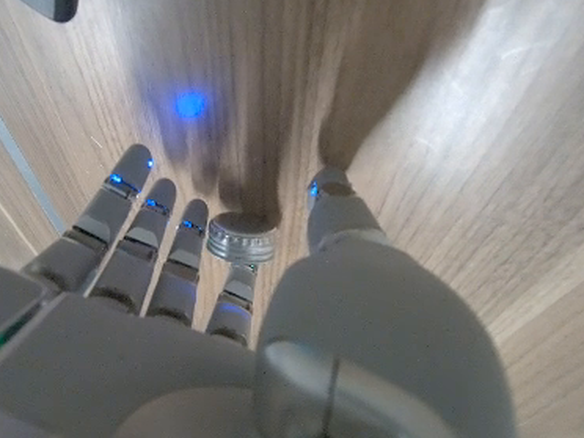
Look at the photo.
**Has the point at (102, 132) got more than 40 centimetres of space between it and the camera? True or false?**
false

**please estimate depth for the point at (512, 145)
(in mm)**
Approximately 131 millimetres.

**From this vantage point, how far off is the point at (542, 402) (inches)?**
It's roughly 9 inches from the lens.

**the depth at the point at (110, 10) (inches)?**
It's 6 inches away.

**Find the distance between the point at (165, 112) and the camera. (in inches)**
Roughly 7 inches from the viewpoint.

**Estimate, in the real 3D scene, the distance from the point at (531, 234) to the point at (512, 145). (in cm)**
My estimate is 4 centimetres.

